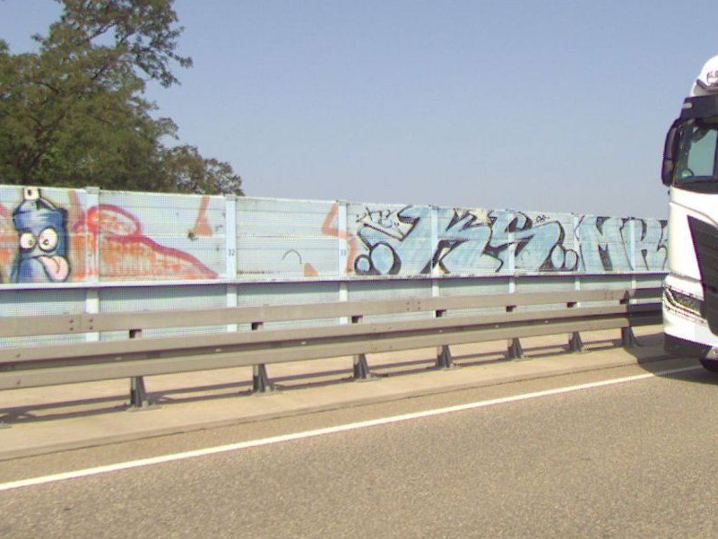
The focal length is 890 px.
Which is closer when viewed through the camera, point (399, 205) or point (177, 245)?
point (177, 245)

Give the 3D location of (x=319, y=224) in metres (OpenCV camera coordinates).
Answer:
(-0.58, -0.62, 12.77)

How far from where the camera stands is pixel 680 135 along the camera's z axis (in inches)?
424

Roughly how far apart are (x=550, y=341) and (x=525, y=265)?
286cm

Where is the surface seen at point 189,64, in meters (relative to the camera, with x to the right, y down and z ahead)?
(-6.72, -7.77, 34.51)

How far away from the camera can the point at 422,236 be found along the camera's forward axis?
14.2 metres

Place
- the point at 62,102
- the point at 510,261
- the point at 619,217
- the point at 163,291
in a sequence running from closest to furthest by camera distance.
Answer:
the point at 163,291 → the point at 510,261 → the point at 619,217 → the point at 62,102

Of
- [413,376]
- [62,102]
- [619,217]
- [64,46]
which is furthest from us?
[64,46]

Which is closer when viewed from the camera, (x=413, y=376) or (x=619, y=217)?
(x=413, y=376)

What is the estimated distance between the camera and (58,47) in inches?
1209

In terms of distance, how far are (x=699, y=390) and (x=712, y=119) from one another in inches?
118

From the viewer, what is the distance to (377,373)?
9.74 m

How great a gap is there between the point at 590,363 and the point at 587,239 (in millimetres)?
6893

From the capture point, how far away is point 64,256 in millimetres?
10082

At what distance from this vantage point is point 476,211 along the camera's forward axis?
1515 cm

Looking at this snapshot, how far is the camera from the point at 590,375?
10232 millimetres

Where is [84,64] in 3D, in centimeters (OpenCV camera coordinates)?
(-916, -658, 2896)

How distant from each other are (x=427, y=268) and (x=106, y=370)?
7.93 m

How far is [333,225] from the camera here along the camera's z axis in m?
12.9

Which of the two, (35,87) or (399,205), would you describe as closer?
(399,205)

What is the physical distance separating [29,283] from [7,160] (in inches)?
1007

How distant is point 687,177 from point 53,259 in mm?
7323

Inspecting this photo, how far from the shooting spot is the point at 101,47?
2880 centimetres
